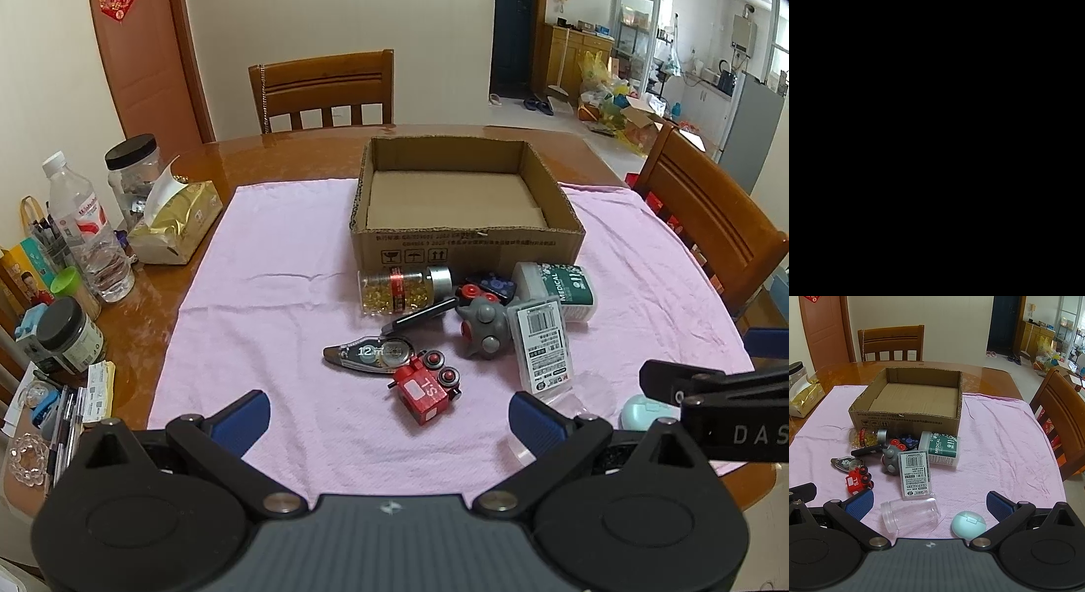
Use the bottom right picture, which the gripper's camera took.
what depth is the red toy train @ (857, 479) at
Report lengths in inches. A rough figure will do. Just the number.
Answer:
12
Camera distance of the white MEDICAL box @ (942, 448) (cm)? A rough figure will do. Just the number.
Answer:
34
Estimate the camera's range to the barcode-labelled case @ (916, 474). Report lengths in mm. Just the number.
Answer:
307
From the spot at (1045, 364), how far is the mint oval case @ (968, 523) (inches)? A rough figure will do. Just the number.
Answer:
143
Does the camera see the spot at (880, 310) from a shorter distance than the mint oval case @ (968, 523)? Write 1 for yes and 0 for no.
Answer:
0
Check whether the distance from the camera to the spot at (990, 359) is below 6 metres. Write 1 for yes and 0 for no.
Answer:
1
